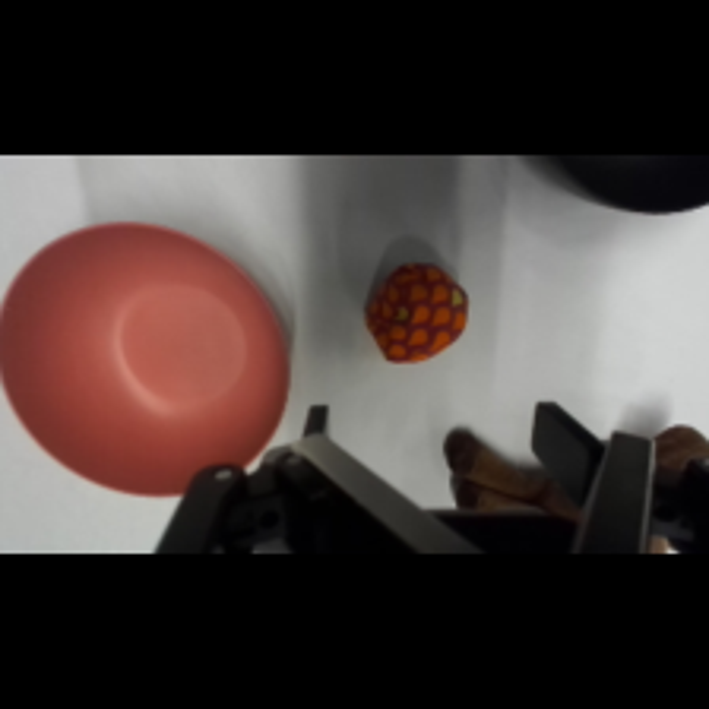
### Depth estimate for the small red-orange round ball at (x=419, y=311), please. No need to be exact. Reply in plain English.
Estimated at 24 cm.

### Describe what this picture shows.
A black gripper is over a white surface that holds a pinkish-red bowl, a small patterned orange and dark red ball, a brown object and part of a black object.

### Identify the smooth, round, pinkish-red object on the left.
a bowl

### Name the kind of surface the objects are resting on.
a plain white surface

